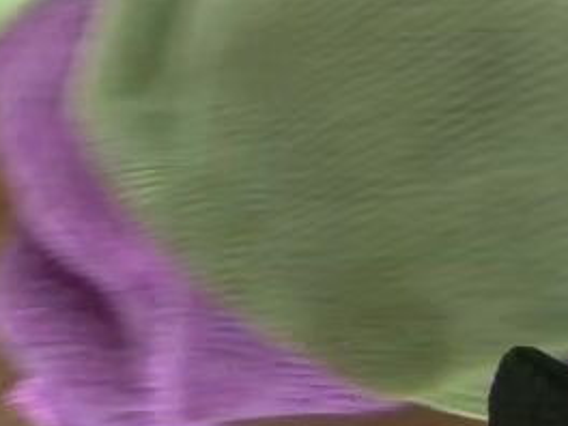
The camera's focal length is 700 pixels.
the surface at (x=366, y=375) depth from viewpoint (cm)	12.7
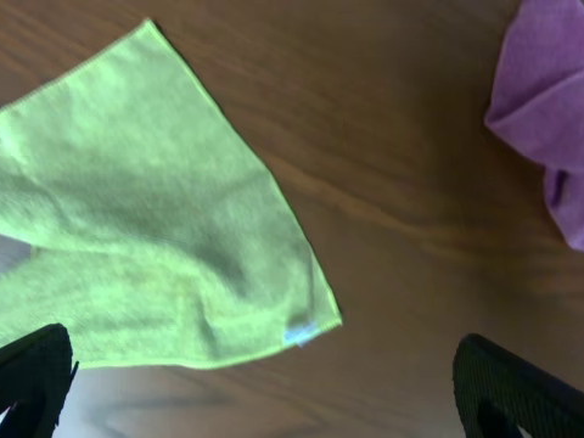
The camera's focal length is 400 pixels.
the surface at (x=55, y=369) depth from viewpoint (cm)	8.5
